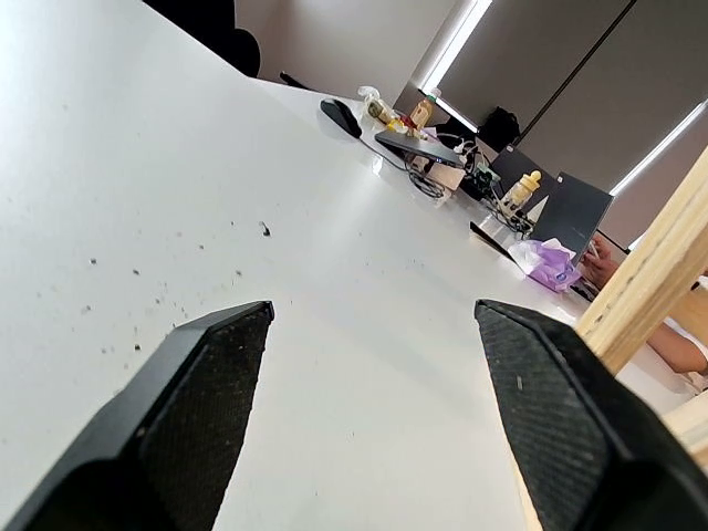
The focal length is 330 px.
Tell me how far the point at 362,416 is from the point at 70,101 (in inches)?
10.45

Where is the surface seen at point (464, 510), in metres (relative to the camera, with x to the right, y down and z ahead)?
(0.047, 0.108, 0.163)

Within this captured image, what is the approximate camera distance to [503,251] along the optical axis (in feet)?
2.419

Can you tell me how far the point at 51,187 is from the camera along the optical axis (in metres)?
0.158

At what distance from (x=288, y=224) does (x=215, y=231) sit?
68 millimetres

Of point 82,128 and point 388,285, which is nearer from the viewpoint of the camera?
point 82,128

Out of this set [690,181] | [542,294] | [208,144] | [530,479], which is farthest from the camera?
[542,294]

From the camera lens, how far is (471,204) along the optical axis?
101.5cm

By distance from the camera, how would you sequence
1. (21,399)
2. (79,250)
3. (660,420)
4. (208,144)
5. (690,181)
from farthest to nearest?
(208,144) > (690,181) > (79,250) > (21,399) > (660,420)

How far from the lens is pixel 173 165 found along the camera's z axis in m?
0.230

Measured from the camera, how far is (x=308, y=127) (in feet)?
1.723

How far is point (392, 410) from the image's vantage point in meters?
0.182

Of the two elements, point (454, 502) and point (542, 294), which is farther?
point (542, 294)

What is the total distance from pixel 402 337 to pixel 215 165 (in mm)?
197

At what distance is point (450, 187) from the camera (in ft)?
3.182

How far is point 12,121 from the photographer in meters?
0.172

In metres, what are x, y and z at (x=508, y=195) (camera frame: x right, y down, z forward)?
(0.546, -0.354, 1.298)

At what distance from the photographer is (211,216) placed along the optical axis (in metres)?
0.215

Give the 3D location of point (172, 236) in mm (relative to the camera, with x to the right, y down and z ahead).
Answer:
(-105, -27, 182)

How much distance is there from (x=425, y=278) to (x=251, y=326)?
27.9 centimetres

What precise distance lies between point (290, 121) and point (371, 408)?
0.452 m

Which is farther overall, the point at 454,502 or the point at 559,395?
the point at 454,502

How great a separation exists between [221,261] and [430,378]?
0.150 meters
